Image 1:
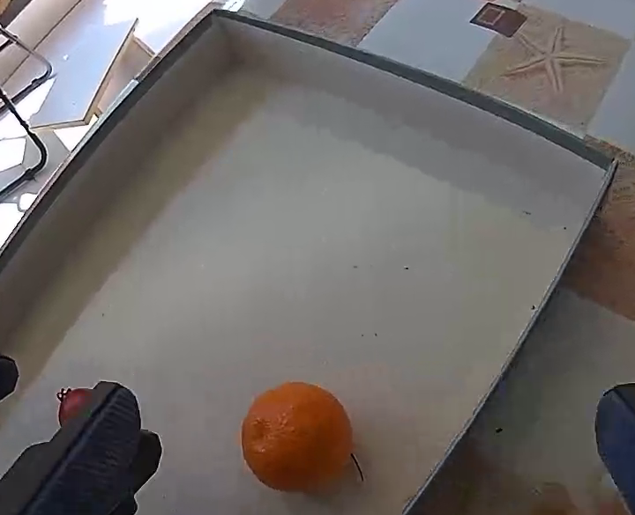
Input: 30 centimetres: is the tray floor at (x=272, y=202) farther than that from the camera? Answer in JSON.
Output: {"answer": false}
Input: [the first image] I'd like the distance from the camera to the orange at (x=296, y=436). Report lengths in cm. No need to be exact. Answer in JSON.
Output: {"answer_cm": 15}
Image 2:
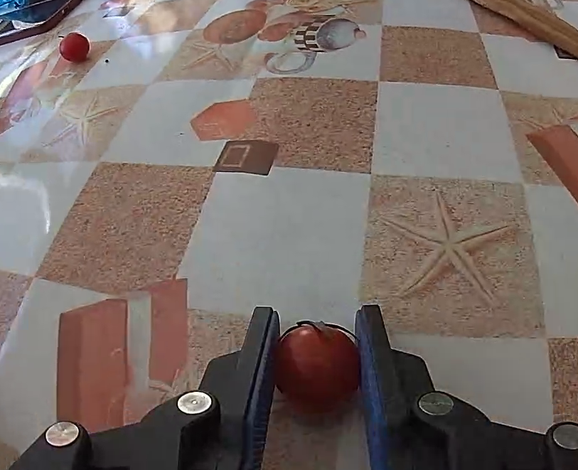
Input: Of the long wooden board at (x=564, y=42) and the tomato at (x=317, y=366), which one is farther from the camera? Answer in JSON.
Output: {"answer": "long wooden board"}
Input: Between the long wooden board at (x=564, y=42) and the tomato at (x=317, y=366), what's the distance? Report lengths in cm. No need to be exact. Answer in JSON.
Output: {"answer_cm": 23}
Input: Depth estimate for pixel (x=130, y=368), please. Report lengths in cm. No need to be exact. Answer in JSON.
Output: {"answer_cm": 13}
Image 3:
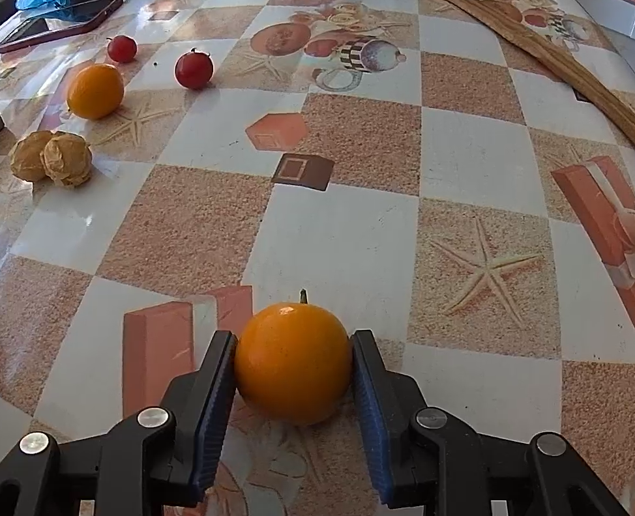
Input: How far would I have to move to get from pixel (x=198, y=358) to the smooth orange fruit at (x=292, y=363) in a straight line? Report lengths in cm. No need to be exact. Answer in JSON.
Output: {"answer_cm": 5}
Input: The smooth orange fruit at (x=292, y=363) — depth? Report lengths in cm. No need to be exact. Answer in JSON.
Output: {"answer_cm": 10}
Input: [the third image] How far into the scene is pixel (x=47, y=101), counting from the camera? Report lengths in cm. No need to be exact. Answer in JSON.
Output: {"answer_cm": 23}
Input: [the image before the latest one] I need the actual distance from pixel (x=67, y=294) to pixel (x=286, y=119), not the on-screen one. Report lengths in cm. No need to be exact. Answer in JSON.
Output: {"answer_cm": 12}
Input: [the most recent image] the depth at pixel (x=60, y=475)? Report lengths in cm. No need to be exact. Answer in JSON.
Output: {"answer_cm": 6}
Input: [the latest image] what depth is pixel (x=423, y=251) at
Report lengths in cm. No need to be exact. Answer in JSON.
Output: {"answer_cm": 15}
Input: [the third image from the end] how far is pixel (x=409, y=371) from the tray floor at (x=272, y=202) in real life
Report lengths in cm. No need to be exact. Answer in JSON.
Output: {"answer_cm": 9}
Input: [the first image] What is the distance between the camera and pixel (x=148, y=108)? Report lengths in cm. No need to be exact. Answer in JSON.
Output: {"answer_cm": 25}
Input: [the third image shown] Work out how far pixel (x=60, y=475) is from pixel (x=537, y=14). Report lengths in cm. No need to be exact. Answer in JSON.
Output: {"answer_cm": 42}
